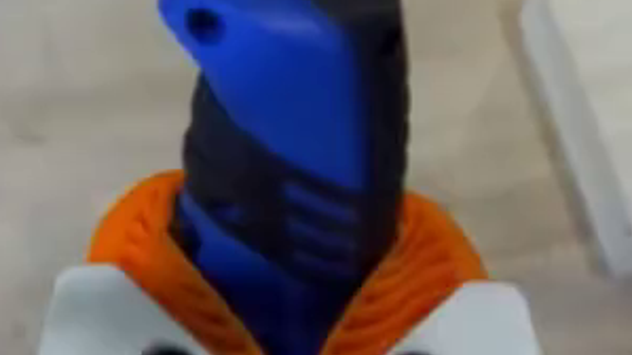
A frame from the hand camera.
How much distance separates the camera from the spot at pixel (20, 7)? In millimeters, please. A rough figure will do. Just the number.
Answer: 548
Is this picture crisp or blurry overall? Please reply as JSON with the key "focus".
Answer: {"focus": "blurry"}
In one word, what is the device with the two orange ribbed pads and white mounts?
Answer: Gripper
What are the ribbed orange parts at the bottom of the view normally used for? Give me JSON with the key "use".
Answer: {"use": "gripping and holding objects"}
